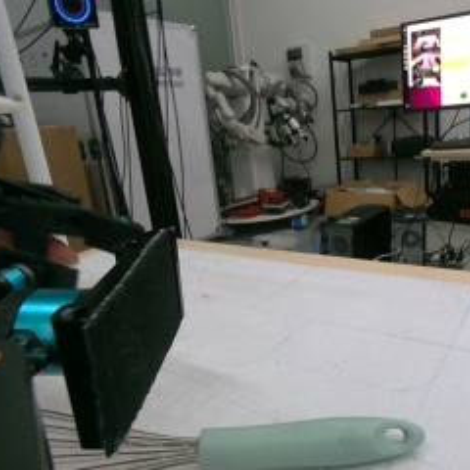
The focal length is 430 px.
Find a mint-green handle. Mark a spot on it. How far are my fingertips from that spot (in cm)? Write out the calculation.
Where the fingertips would meet: pixel (328, 267), depth ≈ 11.2 cm
Mint-green handle: pixel (331, 441), depth ≈ 22.9 cm
Forward = object depth - fingertip depth = 22.9 - 11.2 = 11.7 cm
Right of the fingertips ≈ 1.1 cm
Down from the fingertips ≈ 10.3 cm
Straight-line distance = √(forward² + right² + down²) = √(11.7² + 1.1² + 10.3²) = 15.6 cm
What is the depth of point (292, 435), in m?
0.232
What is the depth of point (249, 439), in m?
0.232
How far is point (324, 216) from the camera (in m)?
3.131
